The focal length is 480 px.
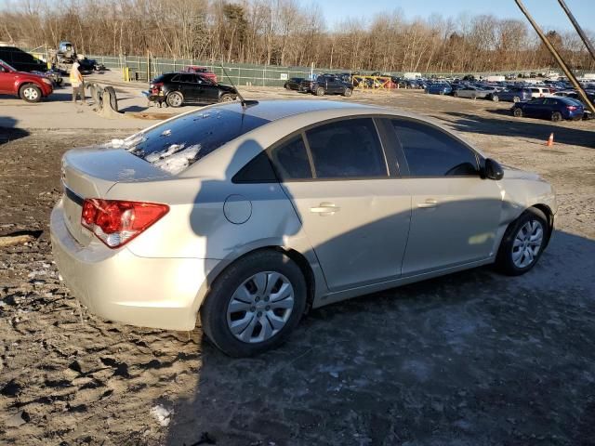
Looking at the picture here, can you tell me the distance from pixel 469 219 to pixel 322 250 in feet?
5.08

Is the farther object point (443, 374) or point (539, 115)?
point (539, 115)

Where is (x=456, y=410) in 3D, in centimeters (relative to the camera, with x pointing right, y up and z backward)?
(93, -109, -282)

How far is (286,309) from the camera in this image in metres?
3.24

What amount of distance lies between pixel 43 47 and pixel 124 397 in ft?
232

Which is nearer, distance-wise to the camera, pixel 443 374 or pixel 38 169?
pixel 443 374

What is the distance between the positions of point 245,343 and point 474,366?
155 centimetres

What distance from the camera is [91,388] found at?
9.23ft

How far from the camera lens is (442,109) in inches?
1328

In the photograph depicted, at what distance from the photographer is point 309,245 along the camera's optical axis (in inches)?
127

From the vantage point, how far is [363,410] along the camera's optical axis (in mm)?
2766

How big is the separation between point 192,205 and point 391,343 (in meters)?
1.74

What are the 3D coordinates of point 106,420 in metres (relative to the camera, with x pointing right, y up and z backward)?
(-1.02, -1.05, -2.57)

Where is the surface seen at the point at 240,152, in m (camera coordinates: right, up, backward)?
(-0.36, 0.45, -3.09)

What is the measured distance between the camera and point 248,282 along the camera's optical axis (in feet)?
10.0

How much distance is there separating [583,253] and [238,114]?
445 centimetres

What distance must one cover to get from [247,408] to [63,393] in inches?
41.6

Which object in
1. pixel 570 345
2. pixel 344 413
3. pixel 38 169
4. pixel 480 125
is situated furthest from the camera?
pixel 480 125

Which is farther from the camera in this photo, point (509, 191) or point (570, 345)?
point (509, 191)

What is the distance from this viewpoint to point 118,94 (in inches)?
1101

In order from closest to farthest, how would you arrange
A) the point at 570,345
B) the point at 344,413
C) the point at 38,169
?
1. the point at 344,413
2. the point at 570,345
3. the point at 38,169

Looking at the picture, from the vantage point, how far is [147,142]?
3.68 metres

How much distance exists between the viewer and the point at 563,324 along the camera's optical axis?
392cm
